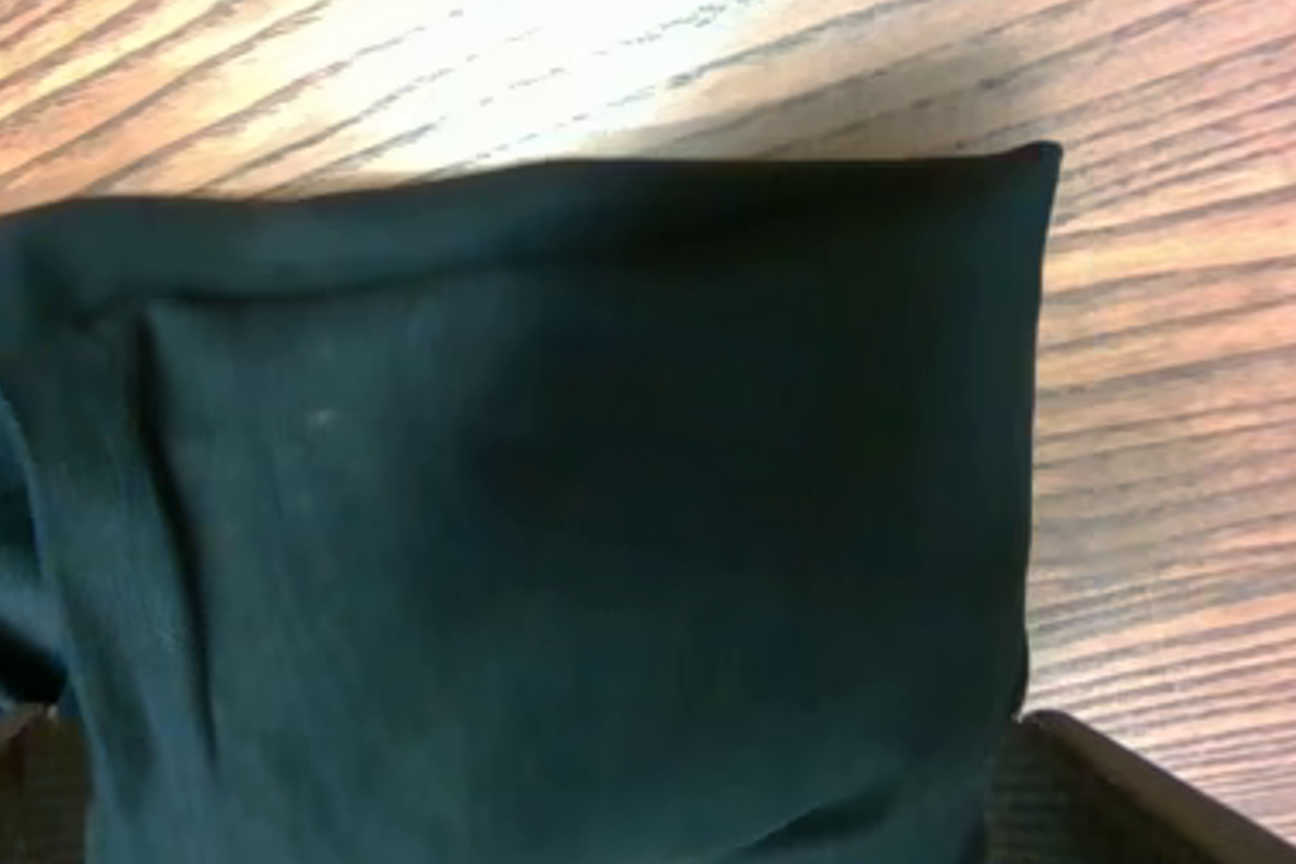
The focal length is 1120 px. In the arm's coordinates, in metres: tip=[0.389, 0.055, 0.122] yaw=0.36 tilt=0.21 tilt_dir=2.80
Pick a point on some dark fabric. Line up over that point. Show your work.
Dark fabric: pixel (464, 492)
Where the gripper would land: (635, 391)
Offset right in the picture ≈ -0.030 m
Offset up in the picture ≈ -0.020 m
Picture right, in the arm's axes = (cos(yaw), sin(yaw)) = (cos(0.36), sin(0.36)) = (0.936, 0.352)
Picture up, in the arm's axes = (-sin(yaw), cos(yaw)) = (-0.352, 0.936)
Move = offset right · picture right + offset up · picture up = -0.030 · (0.936, 0.352) + (-0.020) · (-0.352, 0.936) = (-0.021, -0.029) m
Goal = tip + move = (0.389, 0.055) + (-0.021, -0.029) = (0.368, 0.026) m
Length of the move = √((-0.021)² + (-0.029)²) = 0.036 m
Already lined up (within 0.02 m)? 0.036 ≥ 0.02, so no
